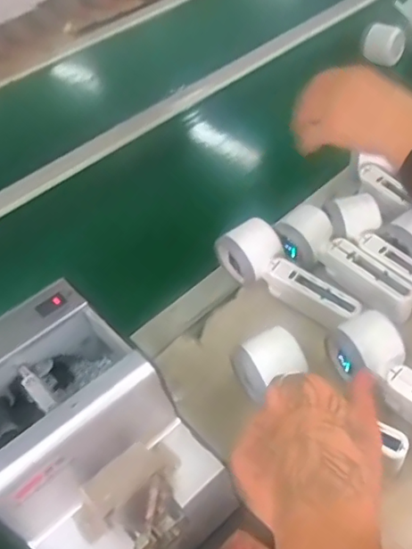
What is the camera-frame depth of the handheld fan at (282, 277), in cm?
55.8
